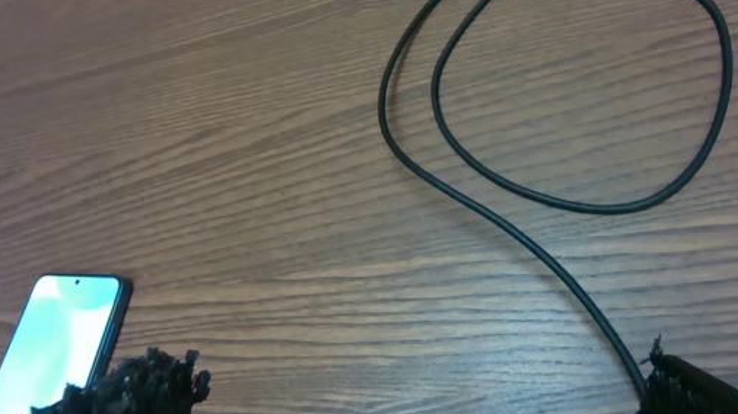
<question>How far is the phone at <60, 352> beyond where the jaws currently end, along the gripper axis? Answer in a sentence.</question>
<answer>That'd be 150 millimetres.</answer>
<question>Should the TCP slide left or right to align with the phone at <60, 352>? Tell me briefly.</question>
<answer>My answer: left.</answer>
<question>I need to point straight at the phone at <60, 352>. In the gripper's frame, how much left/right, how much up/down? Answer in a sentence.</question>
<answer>Go 221 millimetres left and 130 millimetres down.</answer>
